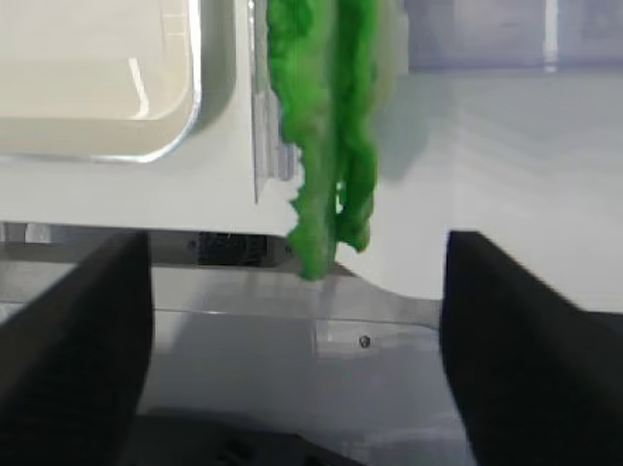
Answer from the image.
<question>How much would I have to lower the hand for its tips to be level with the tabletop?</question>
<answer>About 15.6 cm.</answer>
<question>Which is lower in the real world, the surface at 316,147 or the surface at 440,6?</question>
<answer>The surface at 440,6.</answer>
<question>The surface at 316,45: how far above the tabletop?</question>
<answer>About 12.4 cm.</answer>
